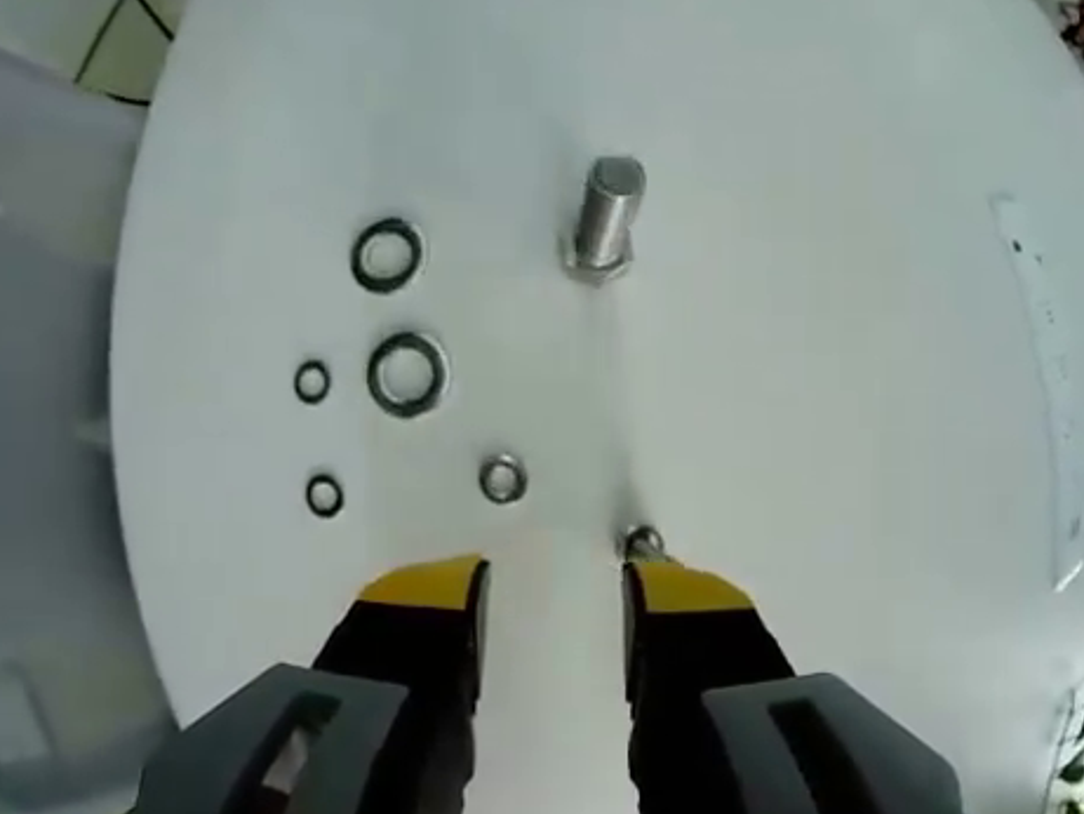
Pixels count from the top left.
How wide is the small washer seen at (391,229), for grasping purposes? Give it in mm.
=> 35 mm
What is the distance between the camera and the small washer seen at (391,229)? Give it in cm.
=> 21.5 cm
